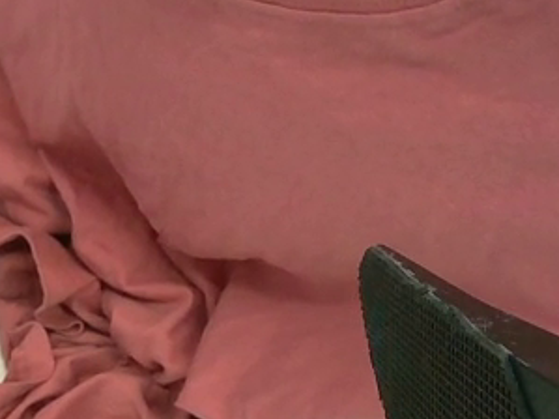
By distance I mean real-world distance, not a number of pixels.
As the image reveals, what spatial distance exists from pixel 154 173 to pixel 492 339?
0.236 metres

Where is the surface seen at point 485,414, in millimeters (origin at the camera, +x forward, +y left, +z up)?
(101, -26, -27)

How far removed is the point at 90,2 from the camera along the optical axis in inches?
10.63

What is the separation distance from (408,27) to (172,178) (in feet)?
0.481

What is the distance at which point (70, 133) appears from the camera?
35.6 cm

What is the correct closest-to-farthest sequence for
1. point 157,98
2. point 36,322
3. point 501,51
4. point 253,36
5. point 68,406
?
point 501,51, point 253,36, point 157,98, point 68,406, point 36,322

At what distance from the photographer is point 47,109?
1.151 feet

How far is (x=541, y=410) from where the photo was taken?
0.087 meters

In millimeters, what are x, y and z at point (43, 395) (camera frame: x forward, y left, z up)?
(352, 117, -92)

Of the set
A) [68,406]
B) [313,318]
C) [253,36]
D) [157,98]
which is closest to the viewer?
[253,36]

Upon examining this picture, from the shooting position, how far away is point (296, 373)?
1.000 feet

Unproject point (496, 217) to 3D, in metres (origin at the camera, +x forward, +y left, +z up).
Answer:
(0.207, -0.058, -0.002)

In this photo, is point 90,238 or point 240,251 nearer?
point 240,251

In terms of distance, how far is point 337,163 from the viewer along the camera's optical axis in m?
0.236

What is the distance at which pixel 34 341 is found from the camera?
36.8cm

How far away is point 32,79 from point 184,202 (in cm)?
10.2

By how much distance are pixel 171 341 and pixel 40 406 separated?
0.239 ft

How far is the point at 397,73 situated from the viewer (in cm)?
20.3

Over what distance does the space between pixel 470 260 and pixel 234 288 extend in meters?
0.166

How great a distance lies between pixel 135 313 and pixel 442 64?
23.2cm

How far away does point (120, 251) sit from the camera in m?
0.383

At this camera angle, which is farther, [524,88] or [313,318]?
[313,318]

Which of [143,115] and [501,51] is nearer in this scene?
[501,51]
